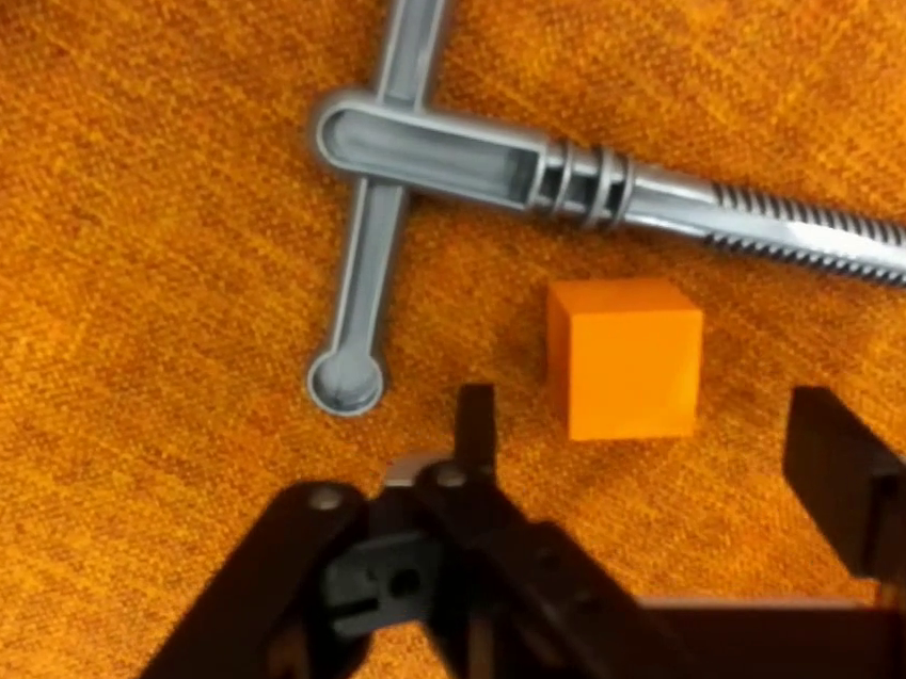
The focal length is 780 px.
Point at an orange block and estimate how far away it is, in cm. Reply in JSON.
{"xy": [626, 323], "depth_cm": 14.4}
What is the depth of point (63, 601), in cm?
17.8
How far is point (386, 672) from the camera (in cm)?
19.3
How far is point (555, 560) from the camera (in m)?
0.095
